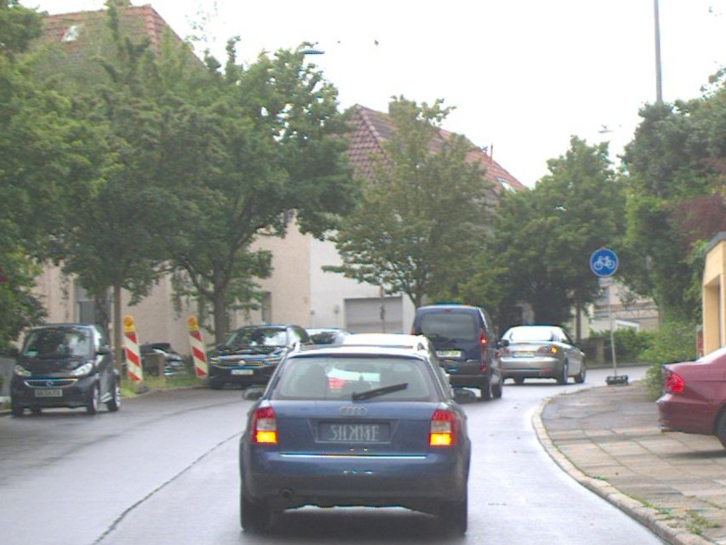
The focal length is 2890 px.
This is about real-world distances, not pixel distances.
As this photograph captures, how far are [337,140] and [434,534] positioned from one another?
5075 cm

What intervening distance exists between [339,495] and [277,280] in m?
57.0

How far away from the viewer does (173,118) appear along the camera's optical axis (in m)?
62.5

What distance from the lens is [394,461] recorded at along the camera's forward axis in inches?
811

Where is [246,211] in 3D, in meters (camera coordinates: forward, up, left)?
(69.67, 1.46, 2.80)

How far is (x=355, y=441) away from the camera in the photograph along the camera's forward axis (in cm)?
2051

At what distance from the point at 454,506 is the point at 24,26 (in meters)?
29.0

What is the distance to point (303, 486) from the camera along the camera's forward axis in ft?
68.1

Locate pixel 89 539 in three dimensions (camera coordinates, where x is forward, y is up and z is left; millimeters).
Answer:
(21031, -1937, 1995)

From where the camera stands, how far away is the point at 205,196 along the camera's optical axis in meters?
63.6

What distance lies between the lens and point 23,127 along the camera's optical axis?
164 feet

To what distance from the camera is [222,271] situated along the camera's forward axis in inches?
2836

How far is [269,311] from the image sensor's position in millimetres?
77487

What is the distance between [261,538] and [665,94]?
35.5 metres

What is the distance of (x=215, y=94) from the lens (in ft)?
235

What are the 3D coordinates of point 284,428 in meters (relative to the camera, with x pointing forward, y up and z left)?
(20.76, -1.11, 0.57)

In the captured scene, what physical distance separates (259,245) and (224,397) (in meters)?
6.63

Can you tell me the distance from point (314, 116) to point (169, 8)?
6.72 metres
